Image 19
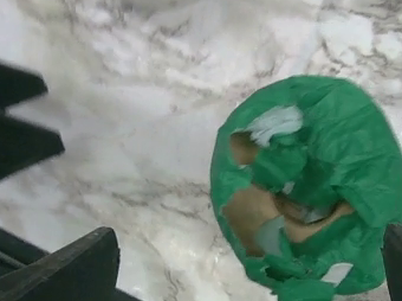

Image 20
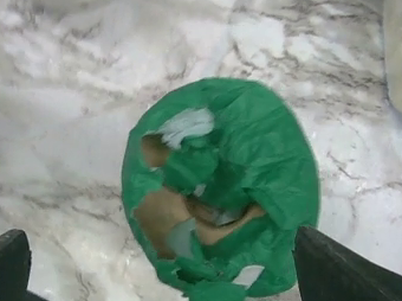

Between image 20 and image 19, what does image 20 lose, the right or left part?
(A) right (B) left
B
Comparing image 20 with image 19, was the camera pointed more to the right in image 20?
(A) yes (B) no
A
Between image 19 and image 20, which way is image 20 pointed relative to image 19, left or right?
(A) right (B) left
A
